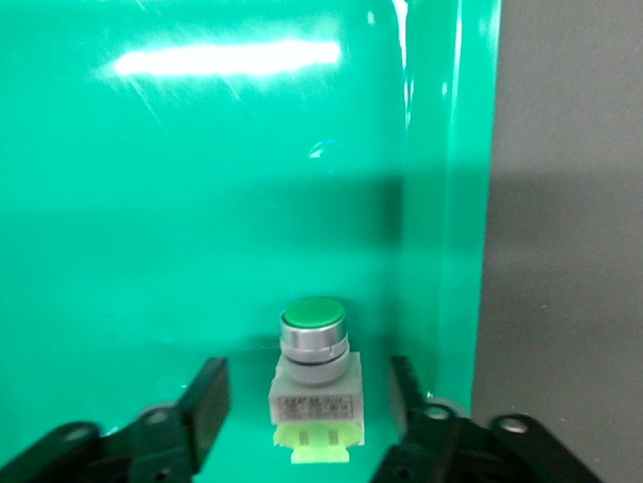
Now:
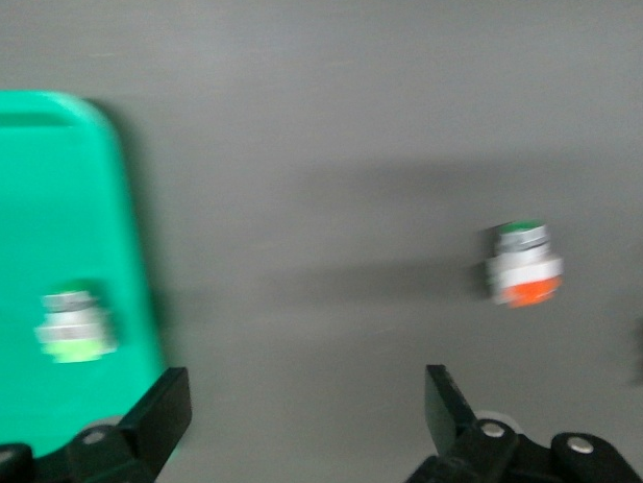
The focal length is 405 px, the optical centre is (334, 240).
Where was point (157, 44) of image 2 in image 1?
out of view
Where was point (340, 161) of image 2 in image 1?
out of view
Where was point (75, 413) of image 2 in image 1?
out of view
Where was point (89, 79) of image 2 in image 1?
out of view
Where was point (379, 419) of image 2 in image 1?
out of view
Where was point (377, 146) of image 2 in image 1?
out of view
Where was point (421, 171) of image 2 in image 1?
out of view
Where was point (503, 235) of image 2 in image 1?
out of view
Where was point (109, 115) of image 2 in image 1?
out of view
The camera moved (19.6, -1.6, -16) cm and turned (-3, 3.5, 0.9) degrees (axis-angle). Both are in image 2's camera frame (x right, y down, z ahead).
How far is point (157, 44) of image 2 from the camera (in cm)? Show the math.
In image 1: out of view, so can't triangulate
Depth ≈ 28.3 cm
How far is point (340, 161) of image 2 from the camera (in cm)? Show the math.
In image 1: out of view, so can't triangulate
Depth ≈ 31.3 cm
